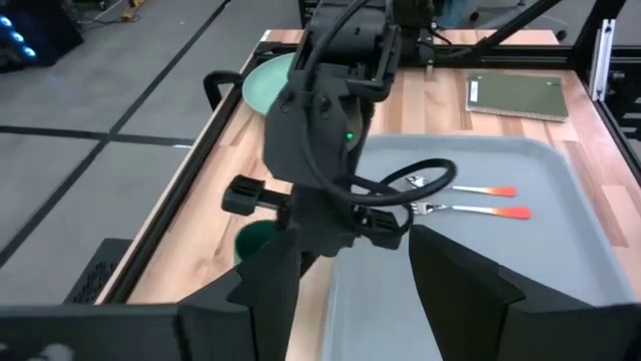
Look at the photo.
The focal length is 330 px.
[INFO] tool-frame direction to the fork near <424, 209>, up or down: down
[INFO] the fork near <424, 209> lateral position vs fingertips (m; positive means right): 0.14
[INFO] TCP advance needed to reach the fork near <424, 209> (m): 0.36
